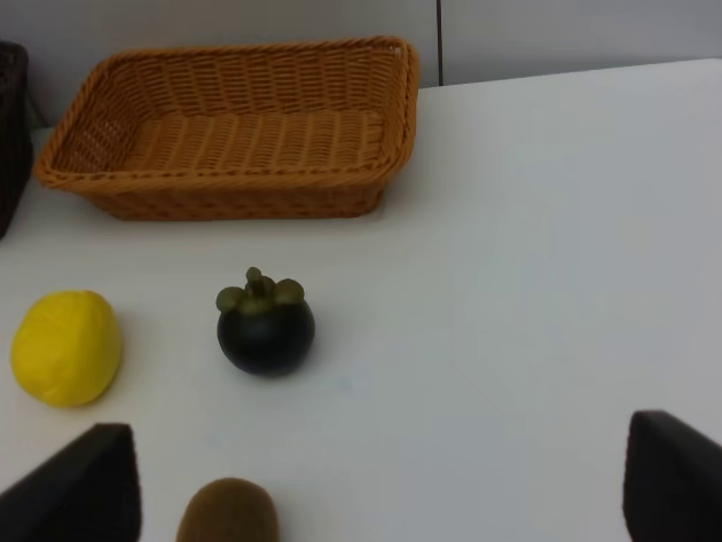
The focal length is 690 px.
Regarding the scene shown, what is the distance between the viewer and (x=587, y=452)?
0.398 metres

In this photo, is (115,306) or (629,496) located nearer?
(629,496)

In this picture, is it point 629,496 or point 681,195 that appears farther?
point 681,195

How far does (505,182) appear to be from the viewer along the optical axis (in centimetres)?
56.6

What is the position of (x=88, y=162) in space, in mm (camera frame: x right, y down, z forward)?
(-231, -92, 589)

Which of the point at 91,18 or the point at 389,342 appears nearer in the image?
the point at 389,342

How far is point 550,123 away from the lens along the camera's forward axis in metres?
0.612

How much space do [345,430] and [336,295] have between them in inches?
4.41

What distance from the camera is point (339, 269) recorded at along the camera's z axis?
0.519 meters

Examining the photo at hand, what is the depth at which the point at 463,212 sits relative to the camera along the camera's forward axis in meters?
0.547

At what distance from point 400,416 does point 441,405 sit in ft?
0.088

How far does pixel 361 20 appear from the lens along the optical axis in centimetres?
64.8

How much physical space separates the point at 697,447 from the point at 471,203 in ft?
1.513

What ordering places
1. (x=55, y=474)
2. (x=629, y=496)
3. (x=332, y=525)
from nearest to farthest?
(x=55, y=474) < (x=629, y=496) < (x=332, y=525)

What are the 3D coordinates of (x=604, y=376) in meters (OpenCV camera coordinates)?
(0.151, 0.065, 0.431)

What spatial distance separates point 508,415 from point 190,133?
41.2cm

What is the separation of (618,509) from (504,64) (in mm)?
446

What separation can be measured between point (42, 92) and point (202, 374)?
41.9 cm

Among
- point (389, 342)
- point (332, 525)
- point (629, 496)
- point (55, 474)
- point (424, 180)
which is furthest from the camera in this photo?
point (424, 180)

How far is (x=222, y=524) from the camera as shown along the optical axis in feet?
1.126

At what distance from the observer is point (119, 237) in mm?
572

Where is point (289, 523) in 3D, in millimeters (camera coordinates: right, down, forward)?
(-40, 142, 389)

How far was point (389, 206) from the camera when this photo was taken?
562 mm
